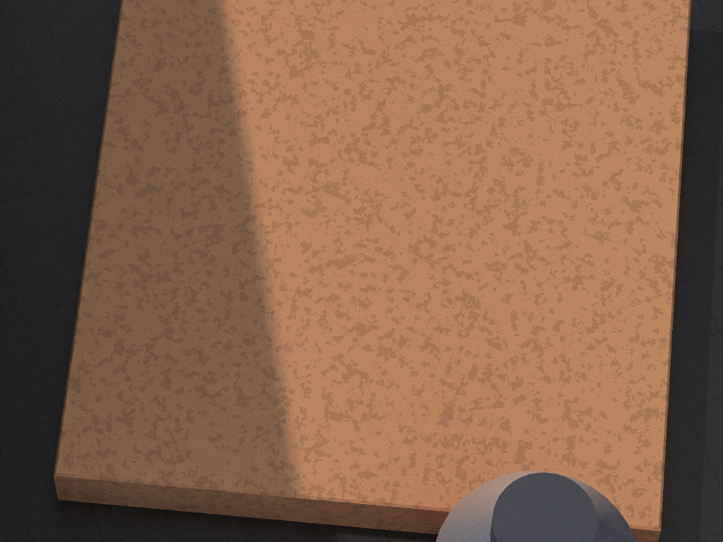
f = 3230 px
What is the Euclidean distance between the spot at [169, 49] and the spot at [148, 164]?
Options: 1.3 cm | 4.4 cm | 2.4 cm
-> 4.4 cm
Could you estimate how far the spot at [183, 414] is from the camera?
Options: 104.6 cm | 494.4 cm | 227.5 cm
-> 104.6 cm
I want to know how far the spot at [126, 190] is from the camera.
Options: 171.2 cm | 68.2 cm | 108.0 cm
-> 108.0 cm
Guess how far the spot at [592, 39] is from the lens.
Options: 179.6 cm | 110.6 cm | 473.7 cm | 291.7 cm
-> 110.6 cm
